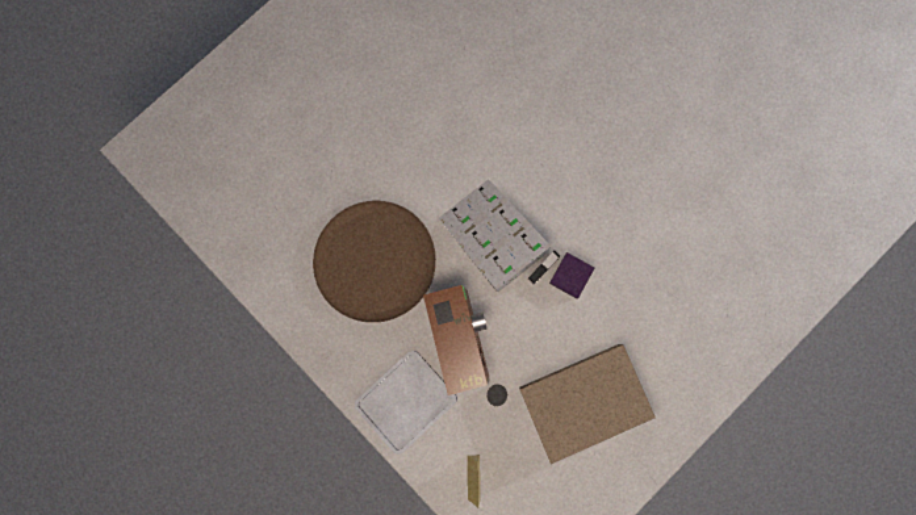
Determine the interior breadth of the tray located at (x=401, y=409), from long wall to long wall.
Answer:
8.9 centimetres
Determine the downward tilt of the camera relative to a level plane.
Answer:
82 deg
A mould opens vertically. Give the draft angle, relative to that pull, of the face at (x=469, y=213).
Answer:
62 deg
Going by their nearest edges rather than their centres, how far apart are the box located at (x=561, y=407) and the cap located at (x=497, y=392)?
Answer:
1.8 centimetres
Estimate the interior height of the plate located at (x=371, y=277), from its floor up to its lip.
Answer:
1.2 centimetres
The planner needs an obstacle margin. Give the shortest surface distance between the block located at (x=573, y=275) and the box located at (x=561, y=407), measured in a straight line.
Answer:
8.3 centimetres
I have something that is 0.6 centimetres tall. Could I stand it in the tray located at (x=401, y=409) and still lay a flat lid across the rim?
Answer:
yes
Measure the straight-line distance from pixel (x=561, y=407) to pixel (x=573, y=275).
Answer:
18.5 centimetres
